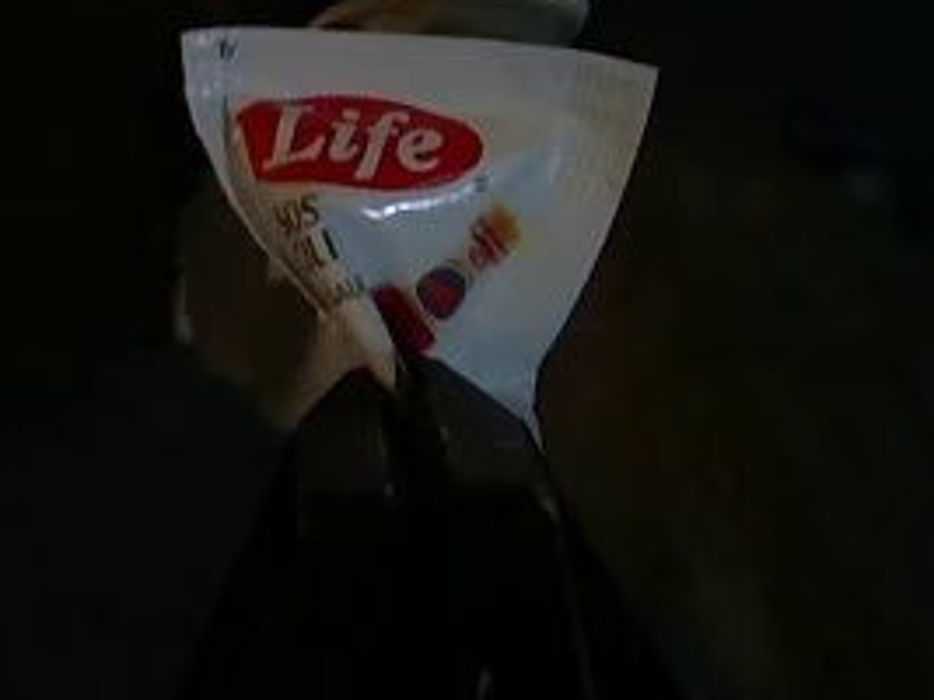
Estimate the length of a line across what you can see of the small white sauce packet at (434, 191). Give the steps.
Actual span: about 3.8 cm
Edges: (189, 104), (601, 250)
Span in pixels = sqrt((601 - 189)^2 + (250 - 104)^2) = 437 px
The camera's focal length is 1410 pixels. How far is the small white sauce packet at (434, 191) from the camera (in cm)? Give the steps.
Distance from the camera = focal length * actual span / span in pixels = 1410 * 3.8 / 437 = 12.3 cm
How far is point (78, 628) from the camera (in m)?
0.578
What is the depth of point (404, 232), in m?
0.116
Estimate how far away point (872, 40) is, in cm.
59.9
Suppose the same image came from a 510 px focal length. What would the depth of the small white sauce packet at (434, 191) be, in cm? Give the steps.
Distance from the camera = focal length * actual span / span in pixels = 510 * 3.8 / 437 = 4.4 cm
